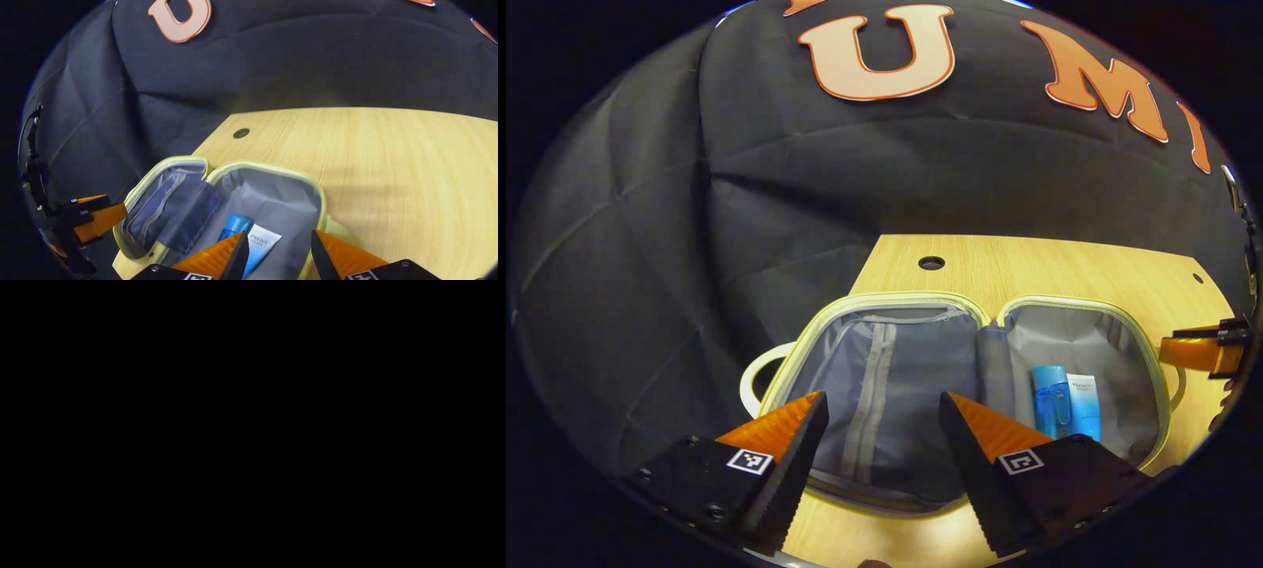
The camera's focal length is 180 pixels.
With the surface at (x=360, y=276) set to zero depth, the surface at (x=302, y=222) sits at 0.178 metres.
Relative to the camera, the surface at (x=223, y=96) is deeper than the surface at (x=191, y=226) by 0.337 metres.
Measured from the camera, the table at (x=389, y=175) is 0.235 metres away.
